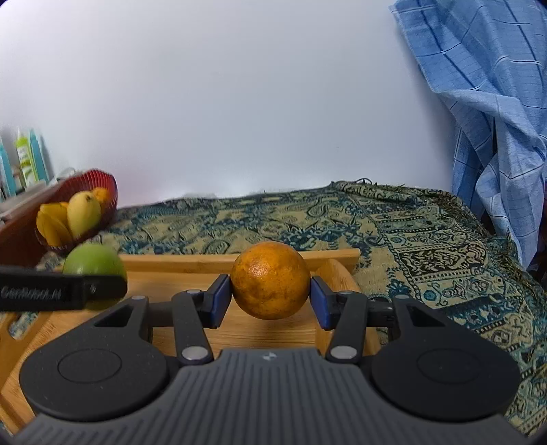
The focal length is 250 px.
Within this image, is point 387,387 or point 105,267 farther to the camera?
point 105,267

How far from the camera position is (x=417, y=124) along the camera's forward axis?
1.589ft

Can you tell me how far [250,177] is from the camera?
0.580 metres

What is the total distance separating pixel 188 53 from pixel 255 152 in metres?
0.283

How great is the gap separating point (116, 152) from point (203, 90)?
0.298m

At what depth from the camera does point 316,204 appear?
16.50 inches

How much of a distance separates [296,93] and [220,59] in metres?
0.185

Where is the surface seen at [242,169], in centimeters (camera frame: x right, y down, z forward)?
(-6.5, -11.2, 57.4)

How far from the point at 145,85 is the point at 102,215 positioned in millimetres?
327

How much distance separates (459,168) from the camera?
45.4 centimetres

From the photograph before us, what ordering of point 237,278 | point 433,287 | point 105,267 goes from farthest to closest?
point 433,287
point 105,267
point 237,278

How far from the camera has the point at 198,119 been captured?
1.744 feet

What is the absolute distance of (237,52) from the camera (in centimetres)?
45.8

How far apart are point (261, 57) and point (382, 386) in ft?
1.845

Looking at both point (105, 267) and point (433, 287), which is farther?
point (433, 287)

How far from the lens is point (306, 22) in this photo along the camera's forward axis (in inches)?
16.30

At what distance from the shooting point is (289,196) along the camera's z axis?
48.1 cm

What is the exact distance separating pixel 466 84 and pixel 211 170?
598mm

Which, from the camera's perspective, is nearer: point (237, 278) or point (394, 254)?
point (237, 278)

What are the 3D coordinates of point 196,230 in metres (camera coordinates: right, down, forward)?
(-0.113, 0.018, 0.378)

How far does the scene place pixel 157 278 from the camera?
25.7cm

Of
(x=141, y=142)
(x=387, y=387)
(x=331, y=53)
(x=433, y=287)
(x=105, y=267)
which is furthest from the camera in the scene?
(x=141, y=142)

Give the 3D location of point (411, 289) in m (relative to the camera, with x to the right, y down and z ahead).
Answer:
(0.130, 0.065, 0.203)
